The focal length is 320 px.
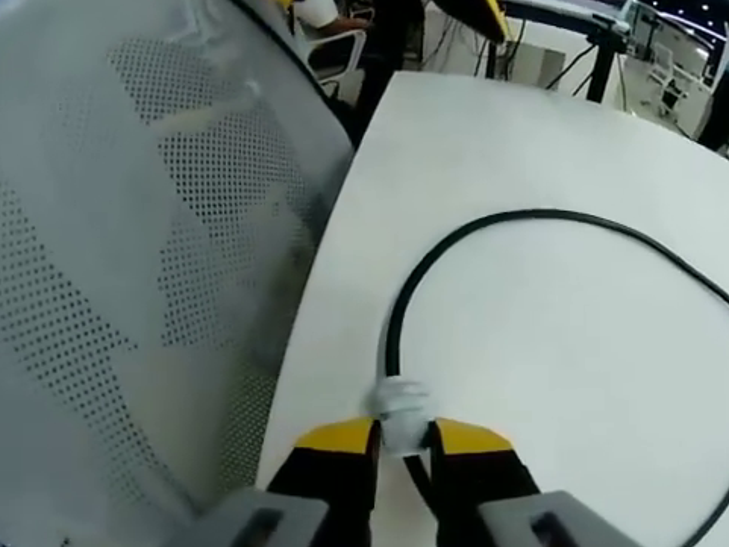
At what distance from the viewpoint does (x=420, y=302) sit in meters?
0.164

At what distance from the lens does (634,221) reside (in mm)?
189

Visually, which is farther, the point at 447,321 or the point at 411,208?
the point at 411,208

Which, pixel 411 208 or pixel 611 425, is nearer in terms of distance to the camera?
pixel 611 425

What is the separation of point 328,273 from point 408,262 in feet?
0.151

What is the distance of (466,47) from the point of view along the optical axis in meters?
1.310

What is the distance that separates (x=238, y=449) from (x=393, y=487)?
0.284 feet

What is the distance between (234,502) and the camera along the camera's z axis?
5.3cm

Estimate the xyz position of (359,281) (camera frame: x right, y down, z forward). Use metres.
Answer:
(-0.003, 0.004, 0.176)

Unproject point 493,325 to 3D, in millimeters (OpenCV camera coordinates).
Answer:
(65, 26, 151)

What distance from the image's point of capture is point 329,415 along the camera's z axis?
0.431ft

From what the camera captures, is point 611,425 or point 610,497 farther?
point 611,425

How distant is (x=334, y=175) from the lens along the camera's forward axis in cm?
26.0

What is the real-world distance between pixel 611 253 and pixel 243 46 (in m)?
0.293

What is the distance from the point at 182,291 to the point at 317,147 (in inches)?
6.18

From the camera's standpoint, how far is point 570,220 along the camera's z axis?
7.59 inches

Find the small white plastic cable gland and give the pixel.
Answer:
[400,400]

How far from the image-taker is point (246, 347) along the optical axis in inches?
6.72
